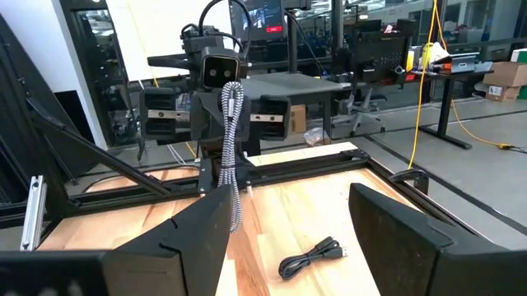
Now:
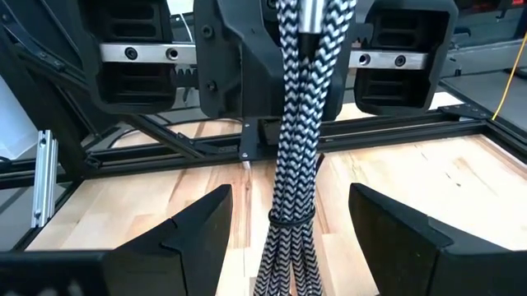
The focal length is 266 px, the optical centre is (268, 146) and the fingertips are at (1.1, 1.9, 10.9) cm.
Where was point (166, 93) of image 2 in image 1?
[170, 131]
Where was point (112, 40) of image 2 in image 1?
[152, 108]
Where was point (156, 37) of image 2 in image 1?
[170, 107]
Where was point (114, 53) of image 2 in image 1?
[154, 113]
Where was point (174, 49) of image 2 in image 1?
[178, 113]
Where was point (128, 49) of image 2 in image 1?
[159, 112]
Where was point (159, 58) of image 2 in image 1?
[172, 116]
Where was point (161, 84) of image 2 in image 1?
[169, 127]
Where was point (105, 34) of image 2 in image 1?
[149, 105]
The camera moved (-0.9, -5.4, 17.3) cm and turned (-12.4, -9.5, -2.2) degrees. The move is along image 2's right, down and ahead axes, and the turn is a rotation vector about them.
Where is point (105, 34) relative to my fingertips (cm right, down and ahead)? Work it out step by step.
Same point in image 1: (149, 105)
Lens distortion: small
With the camera's turn undone = (149, 105) rotated by (12.4, 9.5, 2.2) degrees = (196, 43)
Shift in x = 196 - 105 = 91 px
Pixels from centre = 196 - 268 = -72 px
Depth = (focal length * move right - pixels from centre * move ahead) / shift = (266 * (-0.9) - (-72) * 17.3) / 91 = (-239.4 - (-1245.6)) / 91 = 1006.2 / 91 = 11.1 cm
Right of the camera ≈ -6.9 cm
Down from the camera ≈ -4.8 cm
Offset = (right, down, depth) - fingertips = (-6.9, -4.8, 11.1) - (1.1, 1.9, 10.9) = (-8.0, -6.7, 0.2) cm
Between the fingers? no
